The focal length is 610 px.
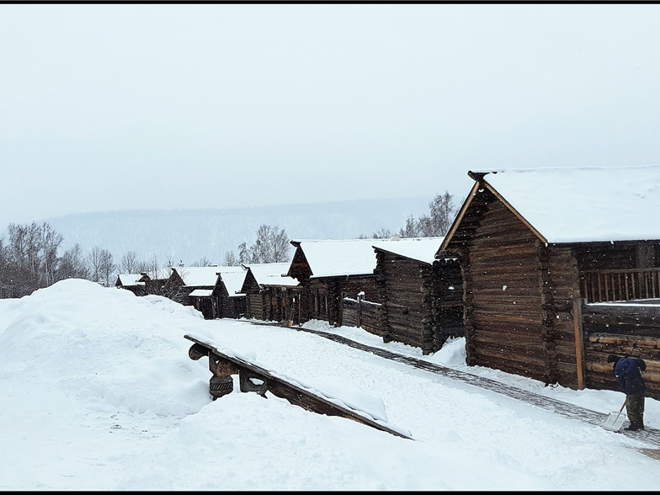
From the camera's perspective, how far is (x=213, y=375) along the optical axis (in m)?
10.5

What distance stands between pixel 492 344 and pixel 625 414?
6604mm

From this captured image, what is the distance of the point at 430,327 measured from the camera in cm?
2223

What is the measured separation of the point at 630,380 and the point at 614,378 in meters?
2.71

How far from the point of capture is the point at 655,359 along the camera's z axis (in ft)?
40.1

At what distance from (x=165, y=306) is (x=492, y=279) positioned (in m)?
9.37

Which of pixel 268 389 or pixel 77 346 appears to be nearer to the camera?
pixel 268 389

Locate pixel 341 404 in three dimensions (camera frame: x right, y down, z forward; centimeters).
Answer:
(13, 195, 754)

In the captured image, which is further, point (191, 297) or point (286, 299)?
point (191, 297)

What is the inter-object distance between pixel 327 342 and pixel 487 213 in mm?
10879

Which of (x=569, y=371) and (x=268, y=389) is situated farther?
(x=569, y=371)

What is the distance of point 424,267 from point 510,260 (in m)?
6.23

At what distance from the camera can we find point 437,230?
261 feet

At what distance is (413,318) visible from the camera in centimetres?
2351

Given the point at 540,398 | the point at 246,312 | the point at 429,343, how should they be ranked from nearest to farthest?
the point at 540,398 < the point at 429,343 < the point at 246,312

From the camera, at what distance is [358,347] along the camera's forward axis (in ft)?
80.0

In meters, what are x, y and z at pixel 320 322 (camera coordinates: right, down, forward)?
(-0.61, 4.49, 36.09)

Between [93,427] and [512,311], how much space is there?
11758mm

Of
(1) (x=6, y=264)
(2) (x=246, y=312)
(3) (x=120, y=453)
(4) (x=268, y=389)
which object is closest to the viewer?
(3) (x=120, y=453)

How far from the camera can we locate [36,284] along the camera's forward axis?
63.1 meters

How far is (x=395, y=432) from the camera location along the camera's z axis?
6729 millimetres

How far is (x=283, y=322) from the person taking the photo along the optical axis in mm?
40782

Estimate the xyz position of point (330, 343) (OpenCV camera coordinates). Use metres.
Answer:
(-0.01, 4.02, 25.32)
